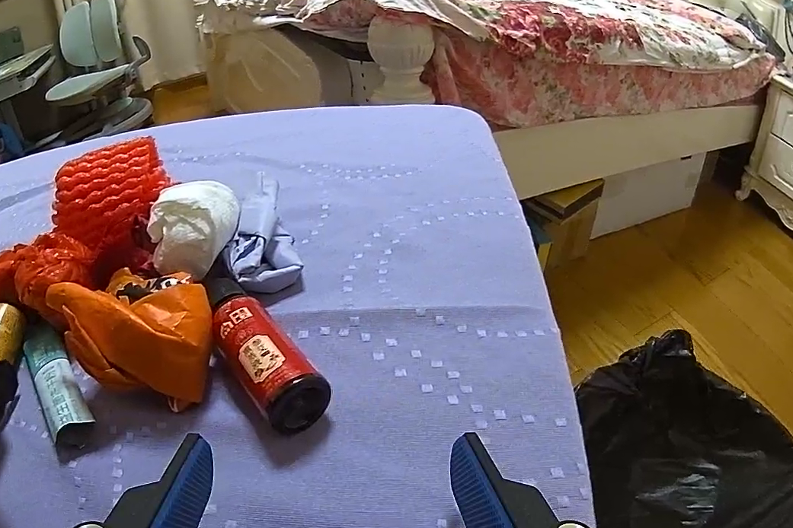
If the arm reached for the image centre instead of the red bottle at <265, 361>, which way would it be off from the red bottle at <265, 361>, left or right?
Right
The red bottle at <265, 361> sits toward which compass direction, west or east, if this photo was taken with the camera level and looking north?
West
